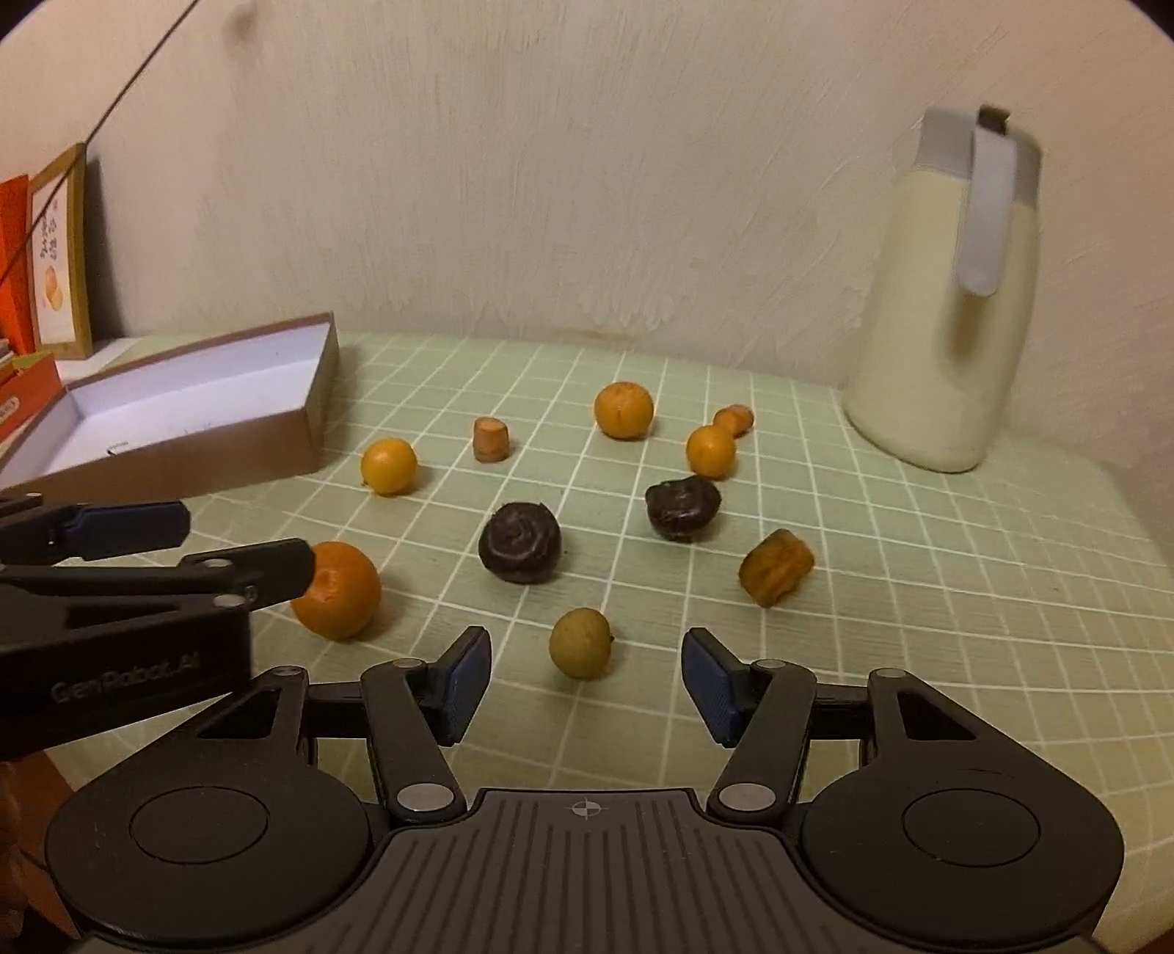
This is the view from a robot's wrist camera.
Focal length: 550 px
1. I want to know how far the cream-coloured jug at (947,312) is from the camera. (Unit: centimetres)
29 cm
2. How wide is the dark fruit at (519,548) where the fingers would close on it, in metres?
0.04 m
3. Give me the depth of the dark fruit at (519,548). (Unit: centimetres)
27 cm
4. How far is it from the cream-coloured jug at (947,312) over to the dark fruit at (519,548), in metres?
0.31 m
